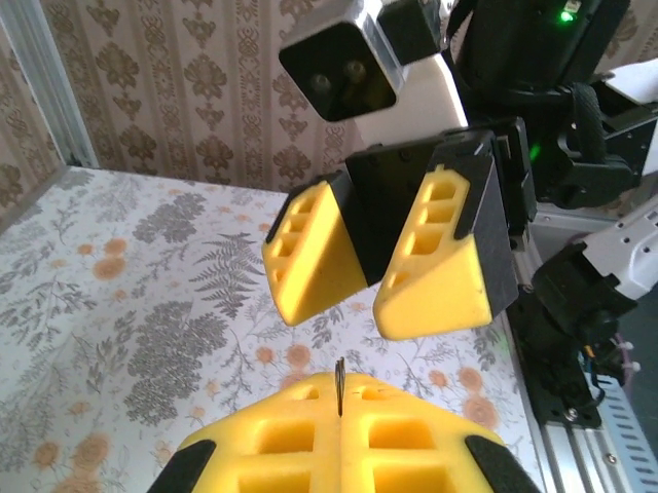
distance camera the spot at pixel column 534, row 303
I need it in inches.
18.9 inches.

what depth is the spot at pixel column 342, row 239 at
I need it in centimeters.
18.8 centimeters.

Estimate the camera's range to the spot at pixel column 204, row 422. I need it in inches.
15.9 inches.

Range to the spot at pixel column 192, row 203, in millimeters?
649 millimeters.

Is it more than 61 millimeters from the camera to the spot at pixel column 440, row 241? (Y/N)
Y.

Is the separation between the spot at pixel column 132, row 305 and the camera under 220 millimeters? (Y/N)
N.

